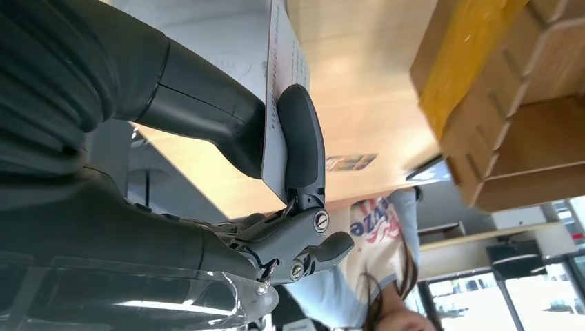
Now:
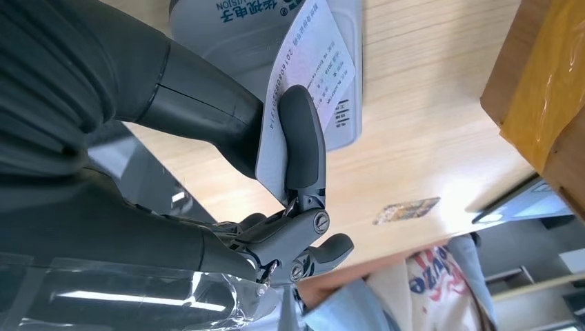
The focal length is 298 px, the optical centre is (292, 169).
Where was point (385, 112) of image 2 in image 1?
[322, 72]
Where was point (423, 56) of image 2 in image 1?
[354, 26]
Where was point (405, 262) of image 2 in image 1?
[349, 208]
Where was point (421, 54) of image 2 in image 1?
[353, 24]
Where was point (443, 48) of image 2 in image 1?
[372, 21]
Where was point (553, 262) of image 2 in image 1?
[484, 219]
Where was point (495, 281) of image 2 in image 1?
[434, 231]
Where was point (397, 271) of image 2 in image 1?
[341, 215]
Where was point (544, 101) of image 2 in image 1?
[447, 82]
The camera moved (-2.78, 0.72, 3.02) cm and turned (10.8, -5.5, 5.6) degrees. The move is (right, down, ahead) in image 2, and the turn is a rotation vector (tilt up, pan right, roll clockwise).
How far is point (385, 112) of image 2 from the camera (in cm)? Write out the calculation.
Same point in image 1: (322, 72)
Lens distortion: small
Without the rotation = (322, 72) rotated by (-10.8, 5.5, -5.6) degrees = (343, 127)
Shift in x = 343 − 385 = -42 px
Pixels from centre = 343 − 292 = 51 px
Depth = (focal length × move right − pixels from centre × move ahead) / shift = (298 × (-2.78) − 51 × 3.02) / (-42) = (-828.44 − 154.02) / (-42) = -982.46 / (-42) = 23.4 cm
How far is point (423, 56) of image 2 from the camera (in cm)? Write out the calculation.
Same point in image 1: (354, 26)
Lens distortion: small
Without the rotation = (354, 26) rotated by (-10.8, 5.5, -5.6) degrees = (368, 81)
Shift in x = 368 − 423 = -55 px
Pixels from centre = 368 − 292 = 76 px
Depth = (focal length × move right − pixels from centre × move ahead) / shift = (298 × (-2.78) − 76 × 3.02) / (-55) = (-828.44 − 229.52) / (-55) = -1057.96 / (-55) = 19.2 cm
